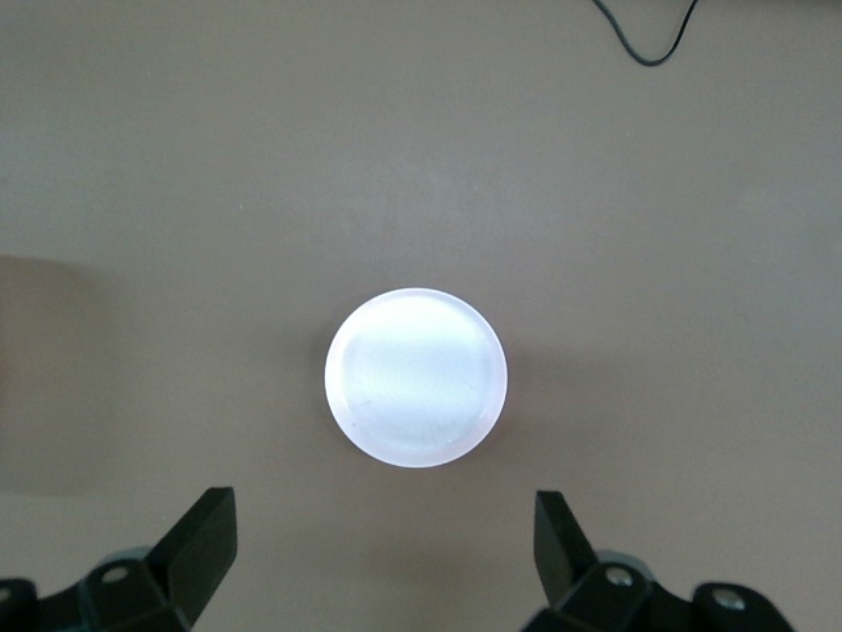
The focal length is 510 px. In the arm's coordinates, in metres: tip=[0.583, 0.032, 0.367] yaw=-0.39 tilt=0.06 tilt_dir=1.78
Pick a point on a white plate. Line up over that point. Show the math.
White plate: pixel (416, 361)
Going straight down, the gripper lands at: (422, 352)
Offset right in the picture: about -0.006 m
Offset up in the picture: about -0.009 m
Picture right, in the arm's axes = (cos(yaw), sin(yaw)) = (cos(-0.39), sin(-0.39)) = (0.925, -0.380)
Picture up, in the arm's axes = (-sin(yaw), cos(yaw)) = (0.380, 0.925)
Move = offset right * picture right + offset up * picture up = -0.006 * (0.925, -0.380) + (-0.009) * (0.380, 0.925) = (-0.009, -0.006) m
Goal = tip + move = (0.583, 0.032) + (-0.009, -0.006) = (0.574, 0.026) m
Length of the move = sqrt((-0.009)^2 + (-0.006)^2) = 0.011 m
Lined up before the move (within 0.02 m)? 0.011 < 0.02, so yes
